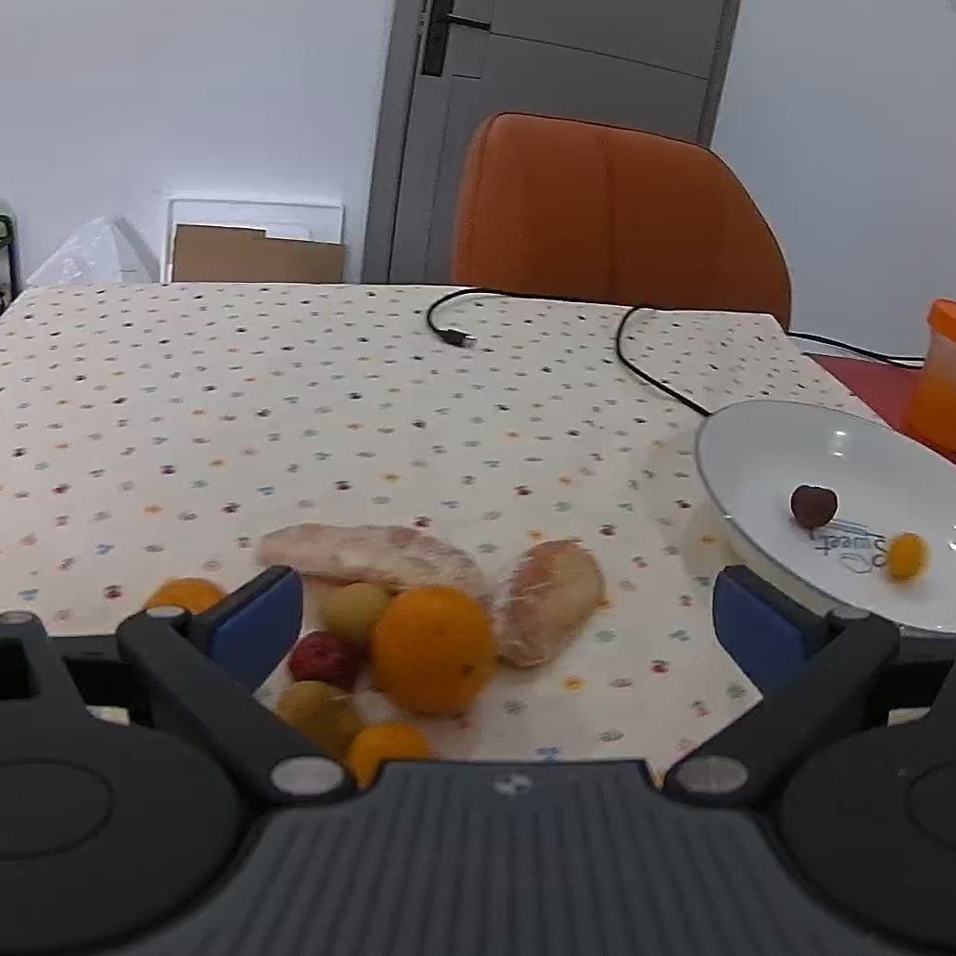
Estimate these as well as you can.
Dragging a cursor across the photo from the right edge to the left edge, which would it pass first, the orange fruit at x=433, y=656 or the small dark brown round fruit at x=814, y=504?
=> The small dark brown round fruit
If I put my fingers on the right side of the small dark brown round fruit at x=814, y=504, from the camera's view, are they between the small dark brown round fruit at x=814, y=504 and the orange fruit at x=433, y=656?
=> No
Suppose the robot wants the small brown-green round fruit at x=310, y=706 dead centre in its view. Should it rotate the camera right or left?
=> Left
